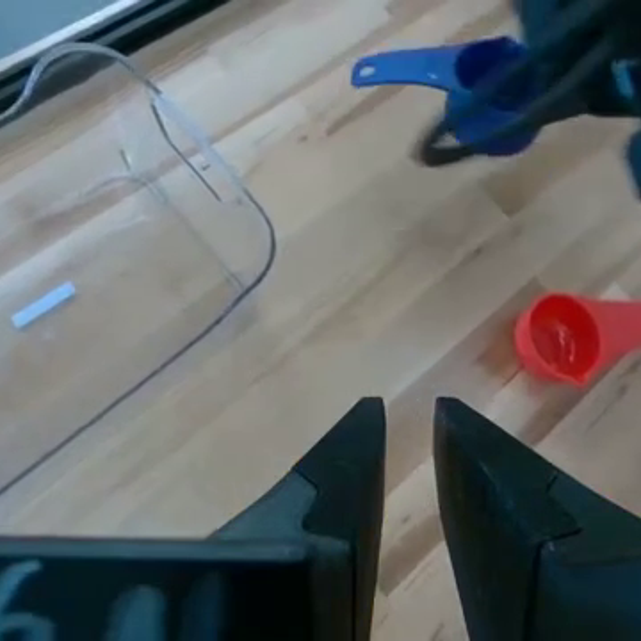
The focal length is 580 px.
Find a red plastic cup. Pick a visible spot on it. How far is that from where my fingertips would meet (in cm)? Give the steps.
Where the fingertips would meet: at (417, 426), depth ≈ 11.0 cm
Red plastic cup: at (579, 332), depth ≈ 40.9 cm
Forward = object depth − fingertip depth = 40.9 − 11.0 = 29.9 cm
Right of the fingertips ≈ 14.3 cm
Down from the fingertips ≈ -1.4 cm
Straight-line distance = √(forward² + right² + down²) = √(29.9² + 14.3² + (-1.4)²) = 33.2 cm
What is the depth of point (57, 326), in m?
0.37
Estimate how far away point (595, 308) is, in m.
0.40
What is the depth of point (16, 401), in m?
0.35
